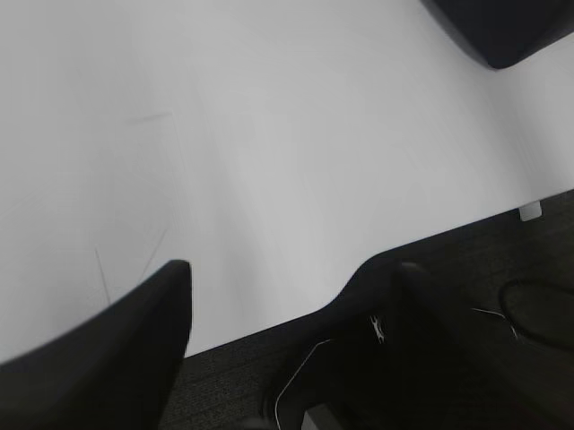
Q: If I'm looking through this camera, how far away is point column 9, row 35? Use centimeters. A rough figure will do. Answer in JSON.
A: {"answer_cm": 38}
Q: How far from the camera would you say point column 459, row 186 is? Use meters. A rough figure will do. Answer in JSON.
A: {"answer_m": 0.36}
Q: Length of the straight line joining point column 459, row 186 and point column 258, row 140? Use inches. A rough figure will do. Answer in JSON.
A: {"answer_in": 7}
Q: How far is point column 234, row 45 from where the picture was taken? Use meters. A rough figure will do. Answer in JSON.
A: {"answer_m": 0.39}
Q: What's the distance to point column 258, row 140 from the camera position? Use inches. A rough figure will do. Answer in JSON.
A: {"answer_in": 15}
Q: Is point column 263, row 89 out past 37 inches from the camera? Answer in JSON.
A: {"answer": false}
